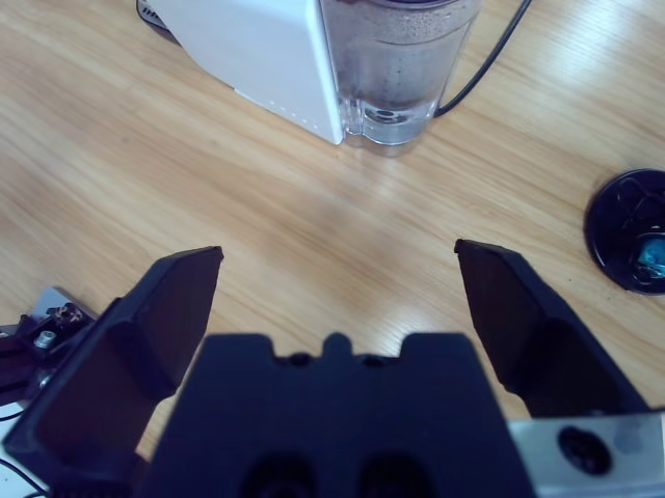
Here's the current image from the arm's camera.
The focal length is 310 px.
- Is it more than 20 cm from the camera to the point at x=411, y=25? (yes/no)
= No.
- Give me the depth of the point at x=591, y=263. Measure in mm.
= 271
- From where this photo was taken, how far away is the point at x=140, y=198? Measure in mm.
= 317
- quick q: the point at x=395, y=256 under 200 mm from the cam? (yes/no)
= No.
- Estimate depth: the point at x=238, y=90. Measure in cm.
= 31.0
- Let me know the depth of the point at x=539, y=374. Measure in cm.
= 7.9
